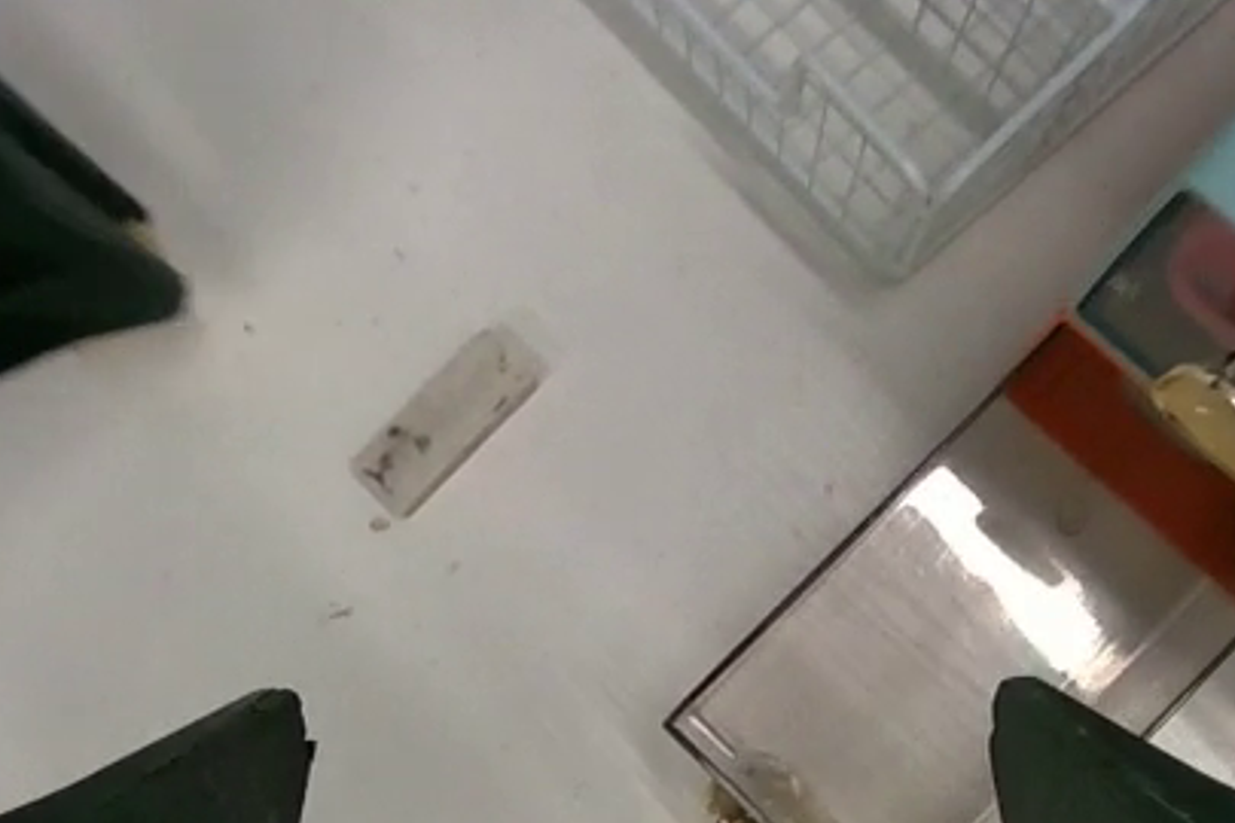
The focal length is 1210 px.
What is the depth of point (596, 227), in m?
0.348
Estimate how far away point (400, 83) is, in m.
0.355
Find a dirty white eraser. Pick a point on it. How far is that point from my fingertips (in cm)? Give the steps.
Where the fingertips would meet: pixel (646, 710), depth: about 14.9 cm
Dirty white eraser: pixel (489, 376), depth: about 33.3 cm
Forward = object depth - fingertip depth = 33.3 - 14.9 = 18.4 cm
Right of the fingertips: about -5.0 cm
Down from the fingertips: about -6.8 cm
Total distance = sqrt(forward^2 + right^2 + down^2) = sqrt(18.4^2 + (-5.0)^2 + (-6.8)^2) = 20.2 cm
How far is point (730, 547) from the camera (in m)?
0.336
